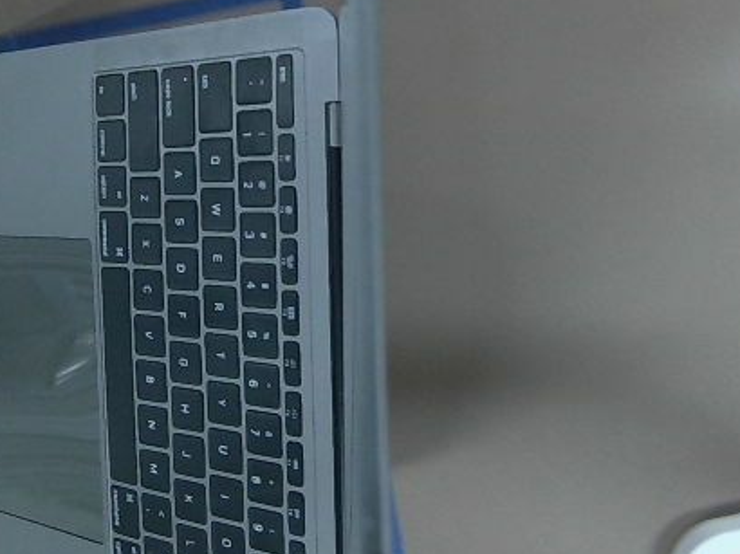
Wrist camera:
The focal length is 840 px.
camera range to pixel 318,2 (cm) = 40.0
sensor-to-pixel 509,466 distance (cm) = 45.9
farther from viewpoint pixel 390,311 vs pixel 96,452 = pixel 390,311
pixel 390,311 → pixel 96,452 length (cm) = 17.3
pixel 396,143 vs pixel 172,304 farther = pixel 396,143
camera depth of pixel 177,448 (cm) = 29.4
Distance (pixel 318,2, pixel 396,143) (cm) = 7.8
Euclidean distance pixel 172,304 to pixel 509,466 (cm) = 24.0
